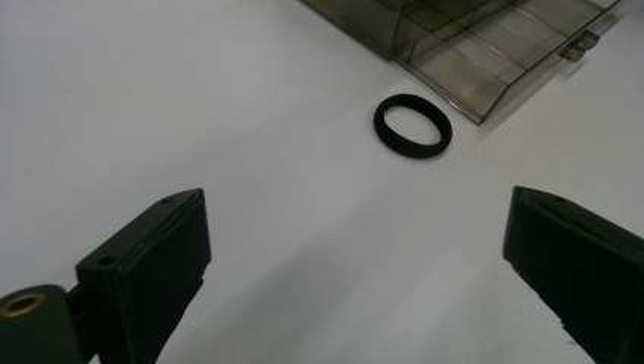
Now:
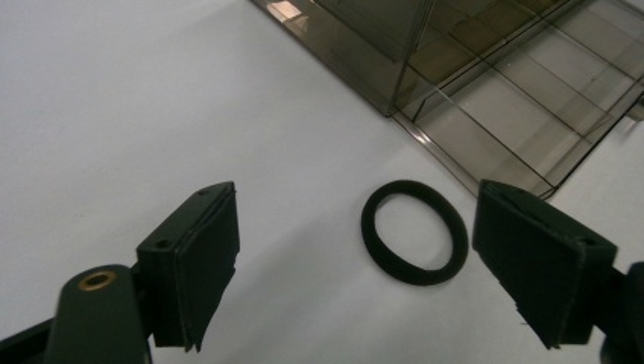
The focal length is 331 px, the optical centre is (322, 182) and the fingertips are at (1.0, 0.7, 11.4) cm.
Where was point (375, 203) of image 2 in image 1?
[383, 111]
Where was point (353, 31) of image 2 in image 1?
out of view
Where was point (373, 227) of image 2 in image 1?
[384, 121]
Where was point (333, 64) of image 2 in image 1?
[346, 26]
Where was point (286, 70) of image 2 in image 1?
[309, 32]
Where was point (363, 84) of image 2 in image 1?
[369, 37]
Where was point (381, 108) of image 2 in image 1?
[384, 54]
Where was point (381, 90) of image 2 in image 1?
[383, 40]
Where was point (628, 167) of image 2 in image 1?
[570, 94]
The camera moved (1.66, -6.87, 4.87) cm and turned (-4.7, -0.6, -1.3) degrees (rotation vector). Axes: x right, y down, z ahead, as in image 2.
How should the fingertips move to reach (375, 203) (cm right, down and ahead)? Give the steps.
Same point in image 1: (383, 111)
Lens distortion: small
Without the rotation = (383, 111) rotated by (4.7, 0.6, 1.3) degrees = (390, 83)
Disparity in y = 83 - 203 = -120 px
Pixels from centre = 83 - 182 = -99 px
Depth = (focal length · move down - pixels from centre · move ahead) / disparity = (331 · (-6.87) - (-99) · 4.87) / (-120) = (-2273.97 - (-482.13)) / (-120) = -1791.84 / (-120) = 14.9 cm
Right of the camera = (x - centre x) · depth / focal length = (375 - 322) · 14.9 / 331 = 2.4 cm
Down from the camera = (y - centre y) · depth / focal length = (203 - 182) · 14.9 / 331 = 0.9 cm
Offset = (right, down, depth) - fingertips = (2.4, 0.9, 14.9) - (1.0, 0.7, 11.4) = (1.4, 0.2, 3.5) cm
If I closed now, would that point be between the fingertips? no
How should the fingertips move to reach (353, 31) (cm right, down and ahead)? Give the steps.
Same point in image 1: out of view, so can't triangulate
Estimated depth ≈ 15.3 cm
Right of the camera = (x - centre x) · depth / focal length = (353 - 322) · 15.3 / 331 = 1.4 cm
Down from the camera = (y - centre y) · depth / focal length = (31 - 182) · 15.3 / 331 = -7.0 cm
Offset = (right, down, depth) - fingertips = (1.4, -7.0, 15.3) - (1.0, 0.7, 11.4) = (0.4, -7.7, 3.9) cm
If I closed now, would that point be between the fingertips? no
